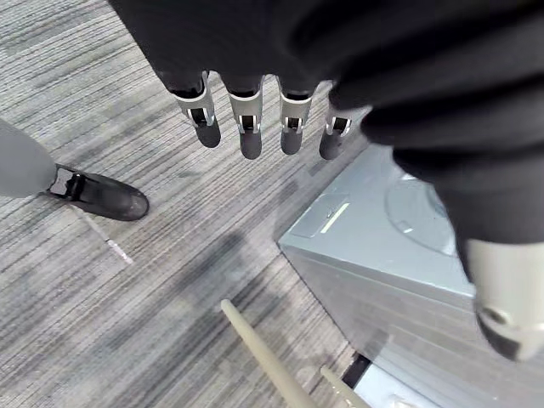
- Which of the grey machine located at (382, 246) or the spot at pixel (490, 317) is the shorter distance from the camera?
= spot at pixel (490, 317)
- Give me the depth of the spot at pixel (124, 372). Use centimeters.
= 49.2
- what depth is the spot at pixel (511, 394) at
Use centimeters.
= 35.9
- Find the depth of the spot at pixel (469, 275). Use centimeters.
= 10.7
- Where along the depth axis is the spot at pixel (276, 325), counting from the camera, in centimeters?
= 64.6
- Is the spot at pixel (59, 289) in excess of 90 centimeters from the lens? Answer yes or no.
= No.
